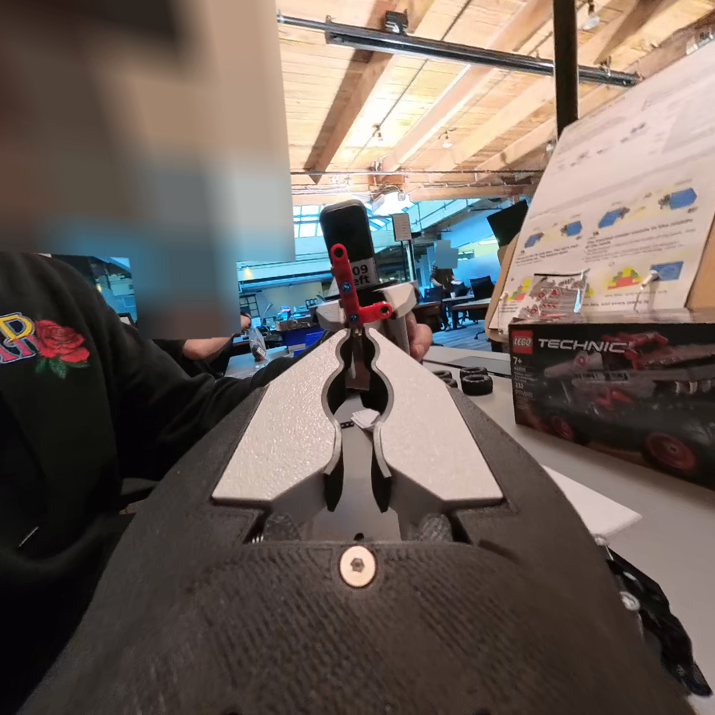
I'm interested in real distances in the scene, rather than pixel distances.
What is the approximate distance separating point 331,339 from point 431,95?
5288 millimetres

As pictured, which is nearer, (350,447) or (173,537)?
(173,537)

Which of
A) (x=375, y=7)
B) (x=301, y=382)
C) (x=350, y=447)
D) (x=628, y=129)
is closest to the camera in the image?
(x=301, y=382)

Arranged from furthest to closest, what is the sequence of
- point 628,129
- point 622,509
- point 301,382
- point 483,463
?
1. point 628,129
2. point 622,509
3. point 301,382
4. point 483,463

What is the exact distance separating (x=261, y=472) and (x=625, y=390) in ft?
1.17

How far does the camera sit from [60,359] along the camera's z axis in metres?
0.27

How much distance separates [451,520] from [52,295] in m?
0.41

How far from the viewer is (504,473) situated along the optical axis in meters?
0.07

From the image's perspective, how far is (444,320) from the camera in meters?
5.00

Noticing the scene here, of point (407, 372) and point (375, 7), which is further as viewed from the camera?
point (375, 7)

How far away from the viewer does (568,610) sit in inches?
1.77

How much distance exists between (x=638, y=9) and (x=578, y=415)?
17.129ft

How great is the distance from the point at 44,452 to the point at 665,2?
5.40m

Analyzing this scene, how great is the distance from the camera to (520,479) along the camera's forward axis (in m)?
0.07

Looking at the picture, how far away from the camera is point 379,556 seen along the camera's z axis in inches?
2.01

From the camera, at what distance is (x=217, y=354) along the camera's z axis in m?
1.41

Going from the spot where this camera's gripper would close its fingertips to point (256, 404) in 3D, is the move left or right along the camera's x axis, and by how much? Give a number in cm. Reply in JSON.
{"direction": "left", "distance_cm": 3.0}

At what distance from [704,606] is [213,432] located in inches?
10.96

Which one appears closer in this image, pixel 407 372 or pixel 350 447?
pixel 407 372

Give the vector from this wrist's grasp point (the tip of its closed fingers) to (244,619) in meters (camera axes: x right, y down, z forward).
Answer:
(-0.017, 0.053, -0.109)

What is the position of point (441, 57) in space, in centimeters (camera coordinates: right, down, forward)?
(78.3, -278.4, 278.4)

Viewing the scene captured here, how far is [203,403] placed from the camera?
41.2 cm

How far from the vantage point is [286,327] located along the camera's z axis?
1.80 metres

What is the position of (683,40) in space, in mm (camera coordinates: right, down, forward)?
(3893, -3782, 3578)

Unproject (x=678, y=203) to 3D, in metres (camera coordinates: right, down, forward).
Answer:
(0.402, -0.193, 0.375)

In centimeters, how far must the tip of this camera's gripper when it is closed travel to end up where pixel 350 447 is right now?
31.2

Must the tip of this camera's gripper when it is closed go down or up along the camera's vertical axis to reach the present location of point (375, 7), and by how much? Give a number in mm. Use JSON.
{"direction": "up", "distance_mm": 3068}
